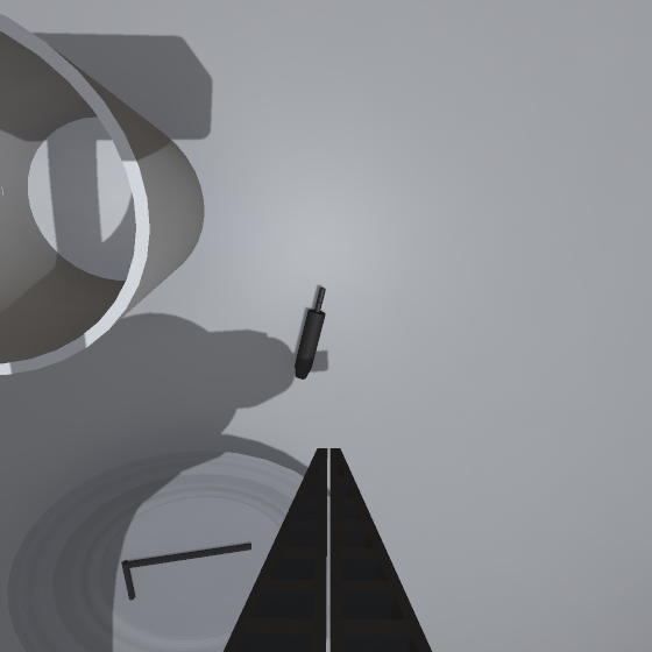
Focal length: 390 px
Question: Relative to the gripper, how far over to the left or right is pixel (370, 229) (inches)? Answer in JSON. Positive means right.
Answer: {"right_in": 0.9}

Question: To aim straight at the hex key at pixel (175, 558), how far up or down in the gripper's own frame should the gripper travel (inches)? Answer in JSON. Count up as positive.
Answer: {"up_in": -5.7}

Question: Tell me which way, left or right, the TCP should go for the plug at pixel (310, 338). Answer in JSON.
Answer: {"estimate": "left"}

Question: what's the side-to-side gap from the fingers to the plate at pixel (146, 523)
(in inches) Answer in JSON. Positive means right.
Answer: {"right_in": -4.5}

